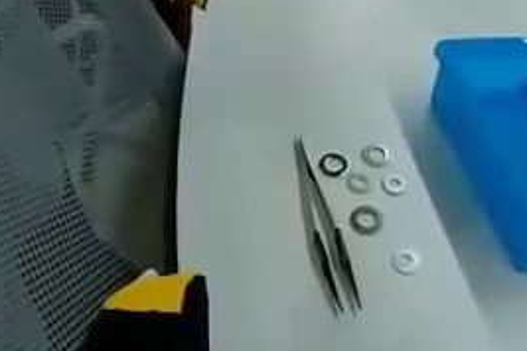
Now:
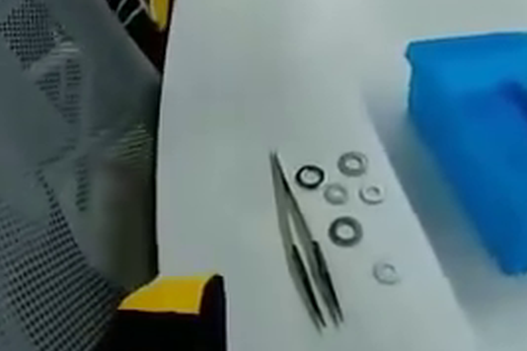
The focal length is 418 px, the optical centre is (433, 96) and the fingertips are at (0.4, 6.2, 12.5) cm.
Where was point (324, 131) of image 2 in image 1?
[349, 121]
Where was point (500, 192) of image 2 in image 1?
[521, 191]
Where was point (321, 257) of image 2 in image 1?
[342, 244]
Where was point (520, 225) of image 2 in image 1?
out of view
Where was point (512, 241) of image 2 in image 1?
[526, 240]
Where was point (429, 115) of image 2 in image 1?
[452, 112]
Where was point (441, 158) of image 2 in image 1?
[462, 155]
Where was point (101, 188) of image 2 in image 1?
[108, 160]
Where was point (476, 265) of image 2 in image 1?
[491, 260]
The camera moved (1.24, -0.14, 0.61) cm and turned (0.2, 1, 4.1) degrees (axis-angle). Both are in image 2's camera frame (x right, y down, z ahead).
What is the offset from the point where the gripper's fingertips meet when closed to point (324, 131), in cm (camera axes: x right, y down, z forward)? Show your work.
Same point in image 1: (349, 121)
Lens distortion: too large to triangulate
Depth by eye ≈ 28.4 cm
Right of the camera ≈ -7.6 cm
Down from the camera ≈ 2.5 cm
From the fingertips = (right, down, depth) - fingertips = (-7.6, 2.5, 28.4) - (0.4, 6.2, 12.5) = (-8.0, -3.7, 15.9) cm
Between the fingers? no
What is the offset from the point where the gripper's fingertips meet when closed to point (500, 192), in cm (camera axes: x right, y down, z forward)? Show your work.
Same point in image 1: (521, 191)
Lens distortion: too large to triangulate
Depth by eye ≈ 20.9 cm
Right of the camera ≈ 3.4 cm
Down from the camera ≈ 5.0 cm
From the fingertips = (right, down, depth) - fingertips = (3.4, 5.0, 20.9) - (0.4, 6.2, 12.5) = (3.0, -1.2, 8.4) cm
Between the fingers? no
